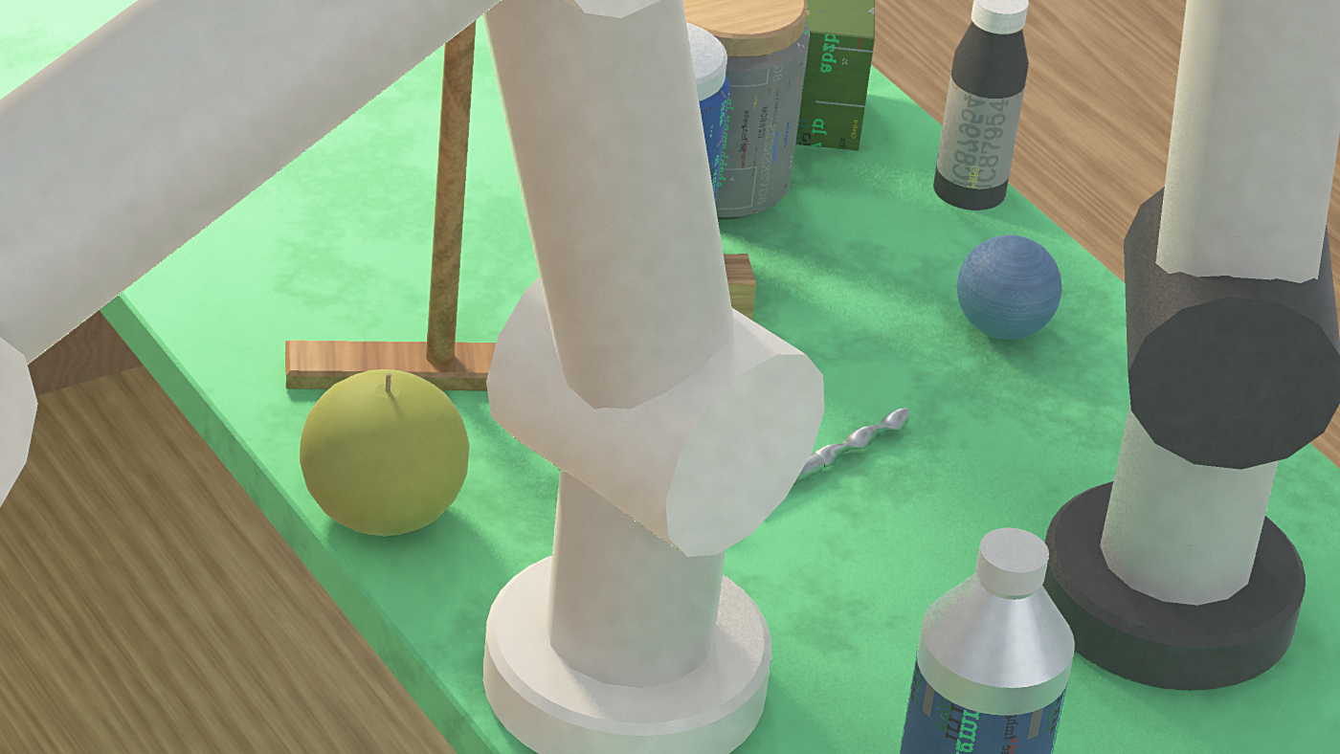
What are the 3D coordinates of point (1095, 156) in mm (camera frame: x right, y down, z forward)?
(406, -210, 3433)

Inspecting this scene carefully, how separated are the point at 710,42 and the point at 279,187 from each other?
270mm

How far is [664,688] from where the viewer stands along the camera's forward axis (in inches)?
65.14

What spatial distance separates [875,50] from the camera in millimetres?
3551

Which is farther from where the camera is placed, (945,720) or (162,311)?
(162,311)

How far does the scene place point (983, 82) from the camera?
2001mm

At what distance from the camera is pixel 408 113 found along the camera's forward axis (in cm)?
208.0

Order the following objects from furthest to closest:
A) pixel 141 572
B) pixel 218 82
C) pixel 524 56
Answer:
pixel 141 572
pixel 524 56
pixel 218 82

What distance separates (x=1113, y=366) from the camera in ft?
6.38

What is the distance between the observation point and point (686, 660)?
5.435 feet

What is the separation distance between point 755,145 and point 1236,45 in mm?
480

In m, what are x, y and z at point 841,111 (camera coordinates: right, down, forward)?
(0.099, -0.153, 2.074)

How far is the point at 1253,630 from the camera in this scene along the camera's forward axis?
172.6cm

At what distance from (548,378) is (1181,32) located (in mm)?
2165

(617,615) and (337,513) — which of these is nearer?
(617,615)

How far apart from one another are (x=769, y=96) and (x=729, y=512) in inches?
17.44

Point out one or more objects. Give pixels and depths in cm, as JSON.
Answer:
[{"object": "bottle", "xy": [983, 107], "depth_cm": 201.0}]

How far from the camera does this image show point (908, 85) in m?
3.50
